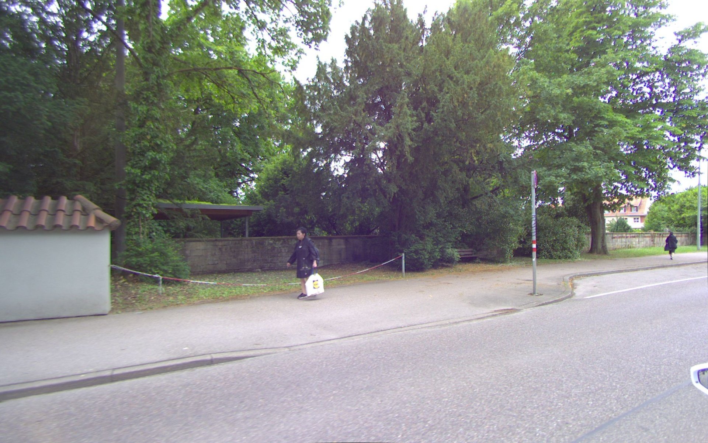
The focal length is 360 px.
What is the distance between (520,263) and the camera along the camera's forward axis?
1605cm

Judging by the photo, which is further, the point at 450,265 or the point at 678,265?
the point at 678,265

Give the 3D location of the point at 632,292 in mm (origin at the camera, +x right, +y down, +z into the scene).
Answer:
(6866, 1625, 9034)

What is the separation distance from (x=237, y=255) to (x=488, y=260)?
37.1 feet

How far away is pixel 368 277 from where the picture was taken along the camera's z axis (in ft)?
36.6

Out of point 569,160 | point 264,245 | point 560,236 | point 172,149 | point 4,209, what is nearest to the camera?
point 4,209

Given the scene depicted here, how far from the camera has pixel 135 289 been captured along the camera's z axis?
27.1 ft

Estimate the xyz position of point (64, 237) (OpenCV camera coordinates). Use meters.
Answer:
(-4.93, 0.21, 6.13)

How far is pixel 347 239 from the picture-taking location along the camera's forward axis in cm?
1607

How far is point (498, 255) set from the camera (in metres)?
19.6

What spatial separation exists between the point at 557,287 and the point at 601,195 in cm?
1692

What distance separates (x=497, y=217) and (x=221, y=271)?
498 inches

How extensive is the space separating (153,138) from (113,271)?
12.0ft

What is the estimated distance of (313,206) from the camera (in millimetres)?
14177

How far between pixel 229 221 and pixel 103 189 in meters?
8.19

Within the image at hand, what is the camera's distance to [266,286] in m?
9.23

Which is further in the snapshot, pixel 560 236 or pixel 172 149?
pixel 560 236

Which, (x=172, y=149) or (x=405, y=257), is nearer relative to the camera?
(x=172, y=149)

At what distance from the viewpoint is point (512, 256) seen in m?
19.3

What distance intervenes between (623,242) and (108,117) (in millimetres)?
34888

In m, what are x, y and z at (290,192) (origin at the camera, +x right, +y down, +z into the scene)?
(-2.85, -1.30, 15.67)

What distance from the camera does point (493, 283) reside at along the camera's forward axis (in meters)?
10.1

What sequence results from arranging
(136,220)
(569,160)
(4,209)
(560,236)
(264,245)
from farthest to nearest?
(560,236)
(569,160)
(264,245)
(136,220)
(4,209)
